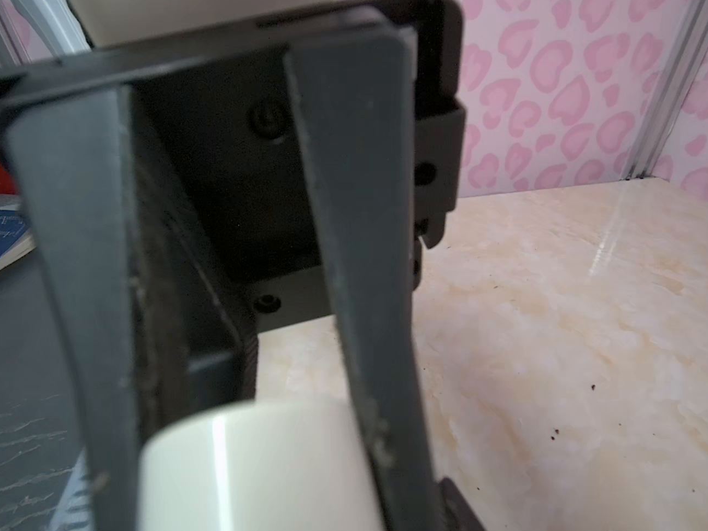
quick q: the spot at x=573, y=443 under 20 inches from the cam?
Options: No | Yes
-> Yes
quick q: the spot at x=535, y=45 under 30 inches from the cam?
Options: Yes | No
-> Yes
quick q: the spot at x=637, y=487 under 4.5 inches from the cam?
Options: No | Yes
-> No
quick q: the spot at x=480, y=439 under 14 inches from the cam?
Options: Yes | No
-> Yes
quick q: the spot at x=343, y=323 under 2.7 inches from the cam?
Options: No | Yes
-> Yes
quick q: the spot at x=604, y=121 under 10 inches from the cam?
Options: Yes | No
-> No
